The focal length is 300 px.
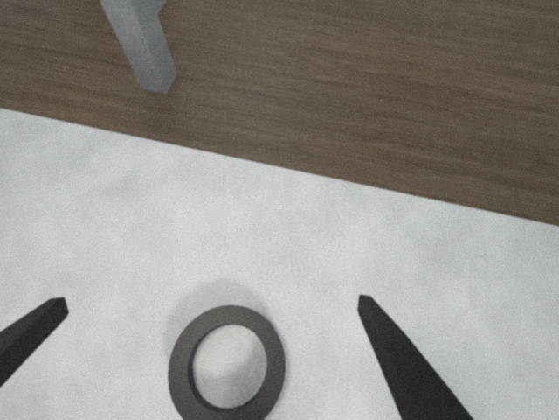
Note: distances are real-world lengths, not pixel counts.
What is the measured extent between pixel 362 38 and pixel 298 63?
46.8cm

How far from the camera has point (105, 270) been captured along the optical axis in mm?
339

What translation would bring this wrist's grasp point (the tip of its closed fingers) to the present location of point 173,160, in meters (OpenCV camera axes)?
(-0.123, -0.099, 0.306)

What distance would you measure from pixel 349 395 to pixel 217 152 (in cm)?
126.1

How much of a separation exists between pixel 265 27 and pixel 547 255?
189.3 centimetres

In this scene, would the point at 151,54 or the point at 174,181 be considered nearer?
the point at 174,181

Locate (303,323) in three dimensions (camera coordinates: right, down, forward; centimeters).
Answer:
(2.6, 12.4, 32.5)

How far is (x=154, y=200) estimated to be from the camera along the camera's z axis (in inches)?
14.88

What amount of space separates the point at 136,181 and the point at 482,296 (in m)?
0.449

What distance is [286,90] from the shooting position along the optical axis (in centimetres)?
159.7

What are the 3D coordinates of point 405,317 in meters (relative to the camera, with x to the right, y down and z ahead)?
(0.142, 0.120, 0.333)

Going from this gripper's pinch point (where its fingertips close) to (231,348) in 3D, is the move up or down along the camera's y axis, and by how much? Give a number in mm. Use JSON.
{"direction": "down", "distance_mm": 115}

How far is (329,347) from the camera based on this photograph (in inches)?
12.46

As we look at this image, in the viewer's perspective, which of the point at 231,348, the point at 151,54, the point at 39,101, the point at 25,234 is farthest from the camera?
the point at 39,101

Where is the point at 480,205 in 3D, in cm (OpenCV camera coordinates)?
(92.5, -2.2, 135.9)

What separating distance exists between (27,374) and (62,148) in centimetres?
27.4

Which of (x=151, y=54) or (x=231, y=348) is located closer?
(x=231, y=348)

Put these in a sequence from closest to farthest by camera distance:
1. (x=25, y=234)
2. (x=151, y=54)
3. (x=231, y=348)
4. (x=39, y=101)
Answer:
(x=231, y=348)
(x=25, y=234)
(x=151, y=54)
(x=39, y=101)

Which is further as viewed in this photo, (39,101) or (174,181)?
(39,101)

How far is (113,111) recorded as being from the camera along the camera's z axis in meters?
1.487

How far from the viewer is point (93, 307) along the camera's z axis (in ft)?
1.058

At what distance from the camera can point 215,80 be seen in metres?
1.605

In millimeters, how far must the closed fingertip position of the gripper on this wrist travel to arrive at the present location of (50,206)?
379

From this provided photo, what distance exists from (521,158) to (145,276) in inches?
71.07

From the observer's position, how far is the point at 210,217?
0.372m

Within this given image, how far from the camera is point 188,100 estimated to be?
1.539 m
